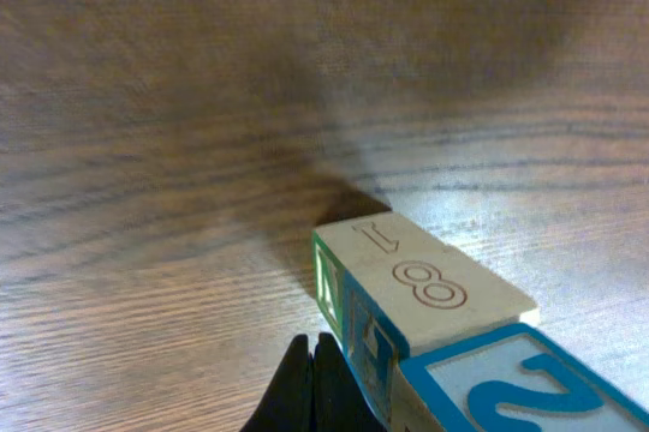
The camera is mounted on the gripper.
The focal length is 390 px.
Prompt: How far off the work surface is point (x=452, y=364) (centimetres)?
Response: Measured up from the work surface, point (x=452, y=364) is at 6 centimetres.

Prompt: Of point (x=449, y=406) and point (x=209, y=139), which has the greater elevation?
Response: The one that's higher is point (x=449, y=406).

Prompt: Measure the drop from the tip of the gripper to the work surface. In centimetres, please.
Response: To bring its tips level with the work surface, the hand must descend 4 centimetres.

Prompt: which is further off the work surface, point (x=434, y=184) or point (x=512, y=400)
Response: The one that's higher is point (x=512, y=400).

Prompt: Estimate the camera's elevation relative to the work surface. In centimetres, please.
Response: The lens's height over the work surface is 11 centimetres.

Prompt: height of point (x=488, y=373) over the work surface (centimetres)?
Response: Point (x=488, y=373) is 7 centimetres above the work surface.

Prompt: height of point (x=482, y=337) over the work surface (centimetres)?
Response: Point (x=482, y=337) is 6 centimetres above the work surface.

